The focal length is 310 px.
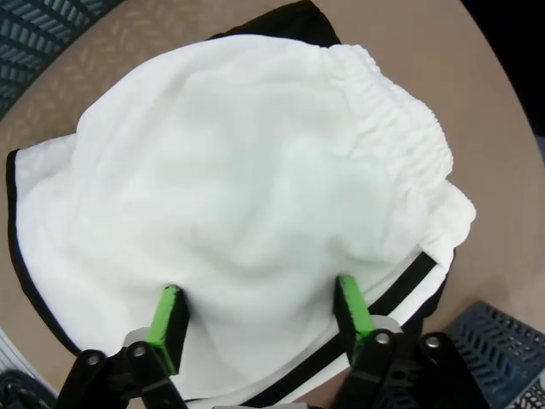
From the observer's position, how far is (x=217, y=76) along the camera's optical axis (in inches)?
5.14

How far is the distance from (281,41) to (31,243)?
0.644ft

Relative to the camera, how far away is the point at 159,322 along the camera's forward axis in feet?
0.358

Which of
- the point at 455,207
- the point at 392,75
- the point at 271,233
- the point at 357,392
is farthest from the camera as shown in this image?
the point at 392,75

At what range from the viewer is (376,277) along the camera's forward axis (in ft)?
0.479

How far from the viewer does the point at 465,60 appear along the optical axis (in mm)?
233

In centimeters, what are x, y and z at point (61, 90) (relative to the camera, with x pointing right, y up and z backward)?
(-17.8, 9.8, -21.2)

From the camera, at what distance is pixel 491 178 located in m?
0.251

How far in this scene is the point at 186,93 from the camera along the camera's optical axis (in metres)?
0.131

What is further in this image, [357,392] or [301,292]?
[301,292]

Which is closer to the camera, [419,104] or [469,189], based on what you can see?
[419,104]

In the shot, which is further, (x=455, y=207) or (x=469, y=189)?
(x=469, y=189)

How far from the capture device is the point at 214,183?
0.131 m

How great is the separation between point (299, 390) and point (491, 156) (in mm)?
263

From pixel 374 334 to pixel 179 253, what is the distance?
0.088m

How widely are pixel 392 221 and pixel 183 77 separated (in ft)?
0.374

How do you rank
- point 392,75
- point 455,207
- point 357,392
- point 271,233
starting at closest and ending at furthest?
point 357,392 → point 271,233 → point 455,207 → point 392,75

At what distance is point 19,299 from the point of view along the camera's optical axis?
0.233 meters

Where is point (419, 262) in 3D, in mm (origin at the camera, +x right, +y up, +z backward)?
(78, -30, -153)

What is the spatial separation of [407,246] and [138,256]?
0.126m

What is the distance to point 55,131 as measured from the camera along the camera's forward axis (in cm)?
21.7

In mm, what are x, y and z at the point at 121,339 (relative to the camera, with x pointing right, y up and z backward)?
(-85, -75, -151)

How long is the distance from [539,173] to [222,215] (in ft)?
1.117
